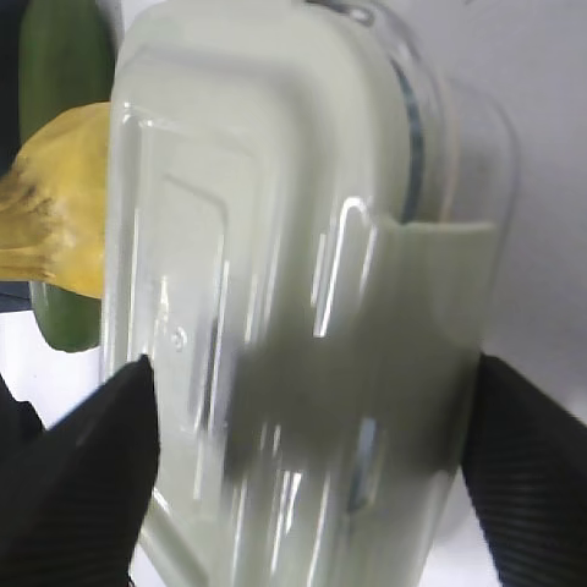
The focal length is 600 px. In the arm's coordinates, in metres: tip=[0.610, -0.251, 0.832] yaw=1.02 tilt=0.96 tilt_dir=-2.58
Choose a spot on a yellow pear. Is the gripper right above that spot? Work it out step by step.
Yellow pear: pixel (32, 226)
Where the gripper would land: (307, 396)
Offset right in the picture ≈ -0.123 m
Offset up in the picture ≈ 0.036 m
Picture right, in the arm's axes = (cos(yaw), sin(yaw)) = (cos(1.02), sin(1.02)) = (0.523, 0.852)
Picture up, in the arm's axes = (-sin(yaw), cos(yaw)) = (-0.852, 0.523)
Move = offset right * picture right + offset up * picture up = -0.123 * (0.523, 0.852) + 0.036 * (-0.852, 0.523) = (-0.095, -0.086) m
Goal = tip + move = (0.610, -0.251) + (-0.095, -0.086) = (0.515, -0.337) m
Distance to move = sqrt((-0.095)^2 + (-0.086)^2) = 0.128 m
Lined up (within 0.02 m)? 0.128 >= 0.02, so no
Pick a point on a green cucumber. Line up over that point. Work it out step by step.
Green cucumber: pixel (67, 54)
Where the gripper would land: (307, 396)
Offset right in the picture ≈ -0.189 m
Offset up in the picture ≈ 0.114 m
Picture right, in the arm's axes = (cos(yaw), sin(yaw)) = (cos(1.02), sin(1.02)) = (0.523, 0.852)
Picture up, in the arm's axes = (-sin(yaw), cos(yaw)) = (-0.852, 0.523)
Move = offset right * picture right + offset up * picture up = -0.189 * (0.523, 0.852) + 0.114 * (-0.852, 0.523) = (-0.196, -0.101) m
Goal = tip + move = (0.610, -0.251) + (-0.196, -0.101) = (0.414, -0.352) m
Distance to move = sqrt((-0.196)^2 + (-0.101)^2) = 0.220 m
Lined up already (within 0.02 m)? 0.220 >= 0.02, so no
